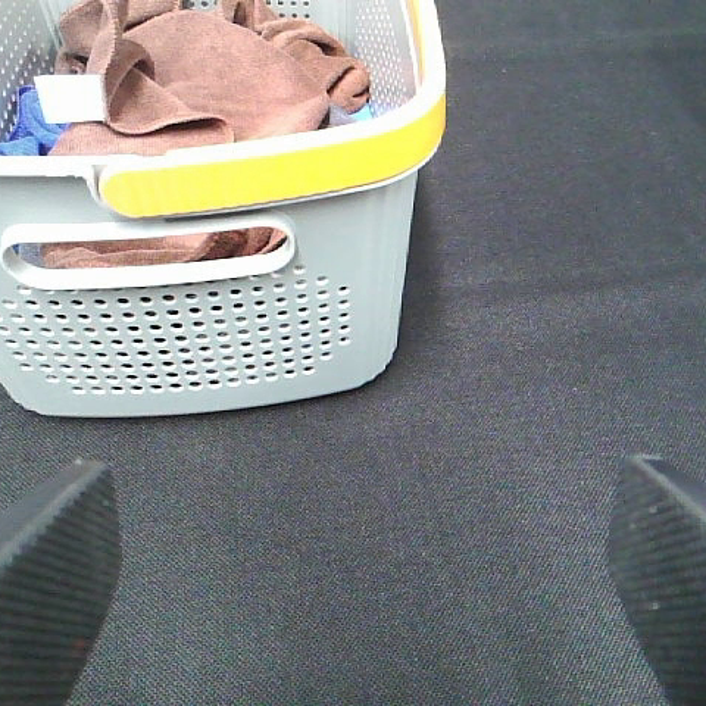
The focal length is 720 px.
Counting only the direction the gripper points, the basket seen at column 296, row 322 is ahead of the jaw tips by 9.3 inches.
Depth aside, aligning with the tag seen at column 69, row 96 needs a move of 6.5 inches to the left and 1.7 inches up.
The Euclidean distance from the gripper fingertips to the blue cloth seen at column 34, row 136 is 17.0 inches.
